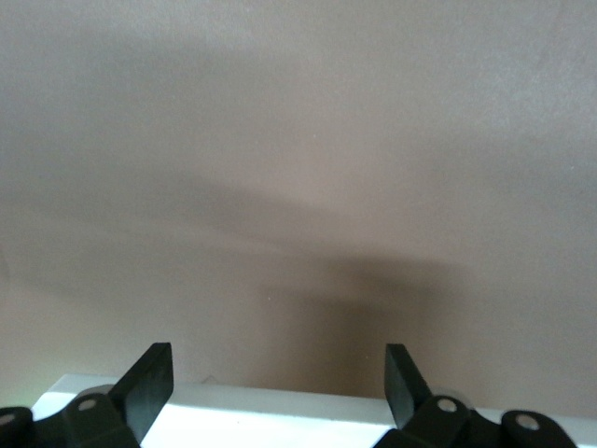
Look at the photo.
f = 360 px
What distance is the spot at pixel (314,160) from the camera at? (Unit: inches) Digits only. 9.7
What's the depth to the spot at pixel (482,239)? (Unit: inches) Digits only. 9.9
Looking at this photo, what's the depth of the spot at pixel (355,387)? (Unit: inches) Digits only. 12.6
